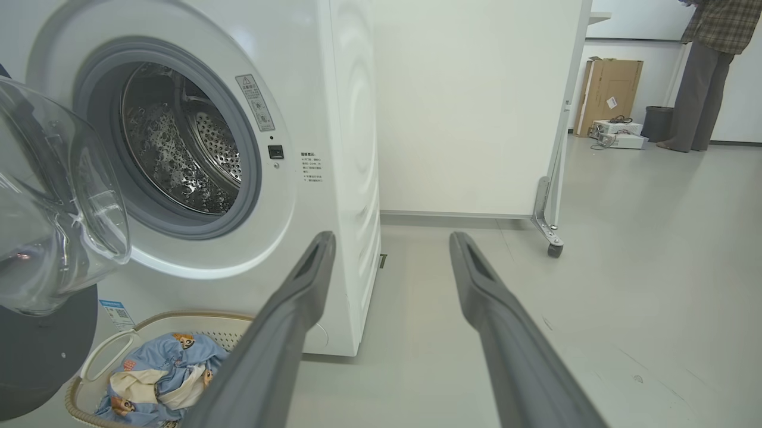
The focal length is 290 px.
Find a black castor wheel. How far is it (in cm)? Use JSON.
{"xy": [554, 250], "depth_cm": 95.2}
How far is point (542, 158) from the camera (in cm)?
96.7
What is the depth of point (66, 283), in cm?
30.2
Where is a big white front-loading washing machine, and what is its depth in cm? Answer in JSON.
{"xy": [218, 88], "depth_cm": 40.4}
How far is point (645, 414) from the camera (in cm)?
50.5
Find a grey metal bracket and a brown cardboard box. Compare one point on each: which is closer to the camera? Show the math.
Grey metal bracket: at (543, 188), depth ≈ 101.5 cm
Brown cardboard box: at (612, 75), depth ≈ 230.3 cm
Comparison: 101.5 < 230.3
Closer: grey metal bracket
